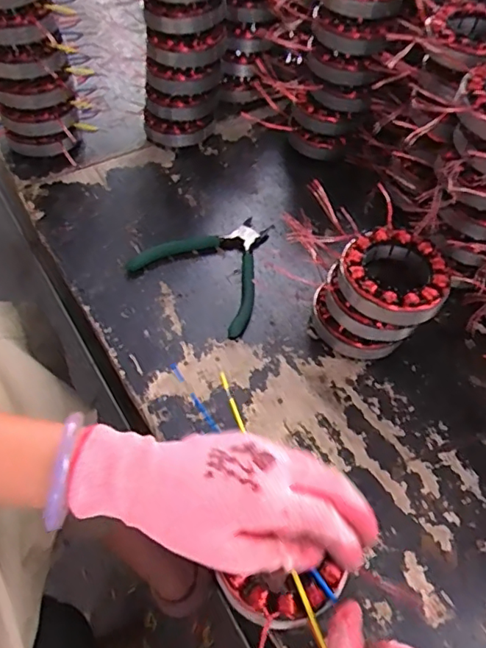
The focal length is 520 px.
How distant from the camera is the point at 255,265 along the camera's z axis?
0.54 metres

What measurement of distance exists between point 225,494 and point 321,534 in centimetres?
5.8

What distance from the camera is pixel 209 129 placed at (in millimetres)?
633

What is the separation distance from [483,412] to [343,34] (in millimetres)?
397

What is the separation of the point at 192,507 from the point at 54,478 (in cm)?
8.4

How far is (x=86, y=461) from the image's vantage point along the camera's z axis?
30.9 cm

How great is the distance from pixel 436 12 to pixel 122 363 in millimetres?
423

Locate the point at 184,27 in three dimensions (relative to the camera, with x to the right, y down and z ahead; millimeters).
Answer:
(-61, -308, 533)

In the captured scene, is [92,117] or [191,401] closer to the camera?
[191,401]

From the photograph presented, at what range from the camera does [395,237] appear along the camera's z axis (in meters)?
0.45

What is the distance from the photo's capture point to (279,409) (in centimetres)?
44.3

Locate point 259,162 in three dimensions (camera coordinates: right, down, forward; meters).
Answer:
(0.021, -0.201, 0.644)

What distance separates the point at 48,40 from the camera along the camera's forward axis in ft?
1.70

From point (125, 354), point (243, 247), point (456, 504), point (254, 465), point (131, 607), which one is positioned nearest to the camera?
point (254, 465)

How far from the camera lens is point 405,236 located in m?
0.44

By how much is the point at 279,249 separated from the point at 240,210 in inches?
2.71

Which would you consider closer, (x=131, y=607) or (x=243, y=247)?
(x=243, y=247)

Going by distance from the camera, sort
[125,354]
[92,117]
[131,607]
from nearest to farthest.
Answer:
[125,354] < [92,117] < [131,607]

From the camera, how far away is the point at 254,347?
48.2cm

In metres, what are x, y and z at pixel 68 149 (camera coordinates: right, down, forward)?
(-0.207, -0.208, 0.617)

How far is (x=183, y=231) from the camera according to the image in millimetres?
562

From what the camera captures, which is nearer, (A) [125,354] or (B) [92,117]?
(A) [125,354]

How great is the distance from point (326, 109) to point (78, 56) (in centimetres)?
27.9
